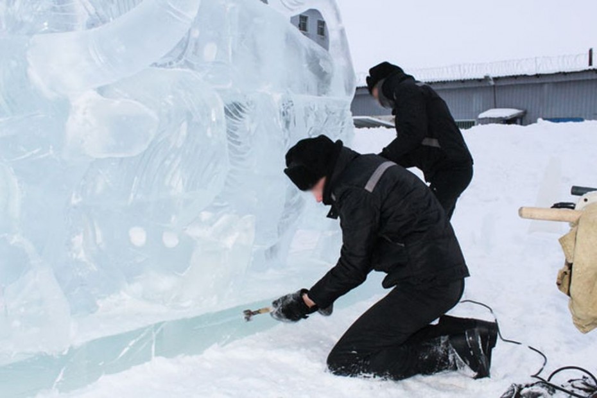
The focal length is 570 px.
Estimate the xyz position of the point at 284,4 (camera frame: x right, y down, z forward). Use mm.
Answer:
(-87, -1221, 3600)

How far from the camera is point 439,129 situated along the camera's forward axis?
10.8 ft

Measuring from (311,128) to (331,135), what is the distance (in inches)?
9.7

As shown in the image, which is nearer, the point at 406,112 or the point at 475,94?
the point at 406,112

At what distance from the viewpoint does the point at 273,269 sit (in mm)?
3723

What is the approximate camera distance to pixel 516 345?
2.89 m

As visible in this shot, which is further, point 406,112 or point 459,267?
point 406,112

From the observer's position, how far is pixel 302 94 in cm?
370

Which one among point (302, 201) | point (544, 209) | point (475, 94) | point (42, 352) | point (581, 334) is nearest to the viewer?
point (544, 209)

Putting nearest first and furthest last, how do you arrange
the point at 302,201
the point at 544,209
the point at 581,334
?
the point at 544,209, the point at 581,334, the point at 302,201

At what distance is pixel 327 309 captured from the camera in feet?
9.10

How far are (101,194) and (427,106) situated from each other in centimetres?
186

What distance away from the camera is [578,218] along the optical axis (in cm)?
186

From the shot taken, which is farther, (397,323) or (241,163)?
(241,163)

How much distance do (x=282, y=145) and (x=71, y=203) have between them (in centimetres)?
133

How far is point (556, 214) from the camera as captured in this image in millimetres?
1884

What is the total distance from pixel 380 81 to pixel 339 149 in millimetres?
1156

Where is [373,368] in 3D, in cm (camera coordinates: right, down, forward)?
(32, 73, 245)

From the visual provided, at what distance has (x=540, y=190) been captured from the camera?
230 inches

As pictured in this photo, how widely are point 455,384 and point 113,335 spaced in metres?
1.49

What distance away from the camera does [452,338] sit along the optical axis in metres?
2.51

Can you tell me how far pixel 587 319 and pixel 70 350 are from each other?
6.46ft

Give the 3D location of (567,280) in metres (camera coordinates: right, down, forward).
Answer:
(0.88, 0.27, 1.88)
